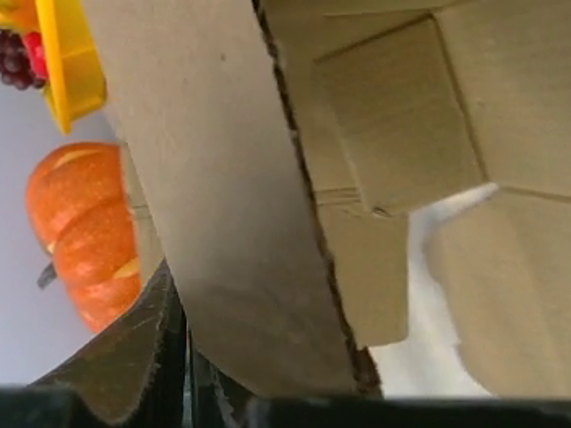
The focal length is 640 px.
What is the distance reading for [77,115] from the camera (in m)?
0.713

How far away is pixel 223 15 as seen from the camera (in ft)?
0.239

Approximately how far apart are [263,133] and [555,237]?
14.7 centimetres

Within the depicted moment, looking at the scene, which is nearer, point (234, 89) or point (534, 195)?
point (234, 89)

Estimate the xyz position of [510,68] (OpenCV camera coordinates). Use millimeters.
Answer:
(63, -41, 186)

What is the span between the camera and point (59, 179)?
60.6 centimetres

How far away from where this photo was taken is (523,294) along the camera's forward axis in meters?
0.221

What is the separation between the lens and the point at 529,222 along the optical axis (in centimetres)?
20.4

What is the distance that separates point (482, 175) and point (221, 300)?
145 mm

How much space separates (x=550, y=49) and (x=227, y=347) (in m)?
0.127

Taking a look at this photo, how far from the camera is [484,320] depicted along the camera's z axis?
24.8 centimetres

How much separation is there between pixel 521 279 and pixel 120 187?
460 mm

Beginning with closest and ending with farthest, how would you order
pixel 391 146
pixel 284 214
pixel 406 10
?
pixel 284 214 → pixel 406 10 → pixel 391 146

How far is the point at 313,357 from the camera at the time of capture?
7.8 cm

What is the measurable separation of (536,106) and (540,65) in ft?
0.040

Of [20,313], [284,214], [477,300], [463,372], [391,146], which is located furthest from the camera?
[20,313]

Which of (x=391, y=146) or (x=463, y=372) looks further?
(x=463, y=372)

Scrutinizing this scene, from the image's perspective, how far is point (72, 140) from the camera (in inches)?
31.79

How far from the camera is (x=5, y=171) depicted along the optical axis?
785 millimetres

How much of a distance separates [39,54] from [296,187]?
60.6 centimetres

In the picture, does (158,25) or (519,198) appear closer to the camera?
(158,25)

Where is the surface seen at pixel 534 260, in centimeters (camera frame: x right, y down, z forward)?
(7.6, 1.4, 20.8)

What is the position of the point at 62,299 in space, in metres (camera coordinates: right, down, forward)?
(-0.278, 0.106, 0.772)
